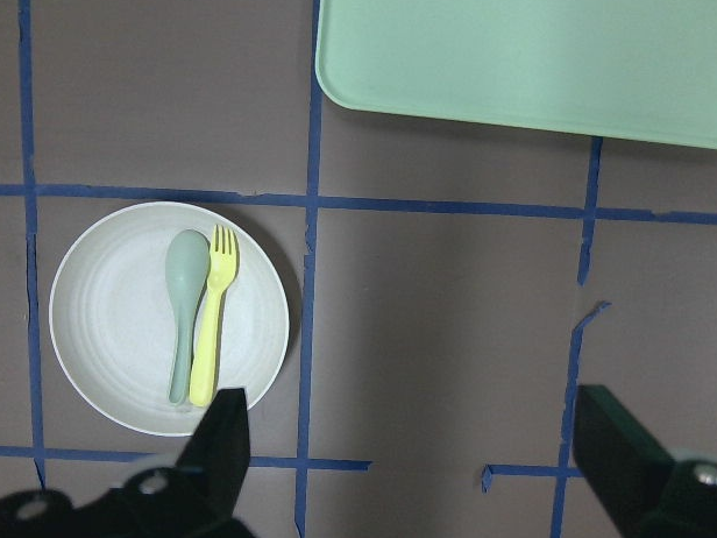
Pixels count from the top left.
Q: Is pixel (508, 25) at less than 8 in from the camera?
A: Nope
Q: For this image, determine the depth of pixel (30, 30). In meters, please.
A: 0.446 m
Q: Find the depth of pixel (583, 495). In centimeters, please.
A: 49.9 cm
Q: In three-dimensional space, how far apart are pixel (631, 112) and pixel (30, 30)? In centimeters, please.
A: 49.8 cm
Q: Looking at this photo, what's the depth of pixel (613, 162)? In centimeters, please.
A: 45.6 cm
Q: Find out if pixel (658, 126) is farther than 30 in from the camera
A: Nope
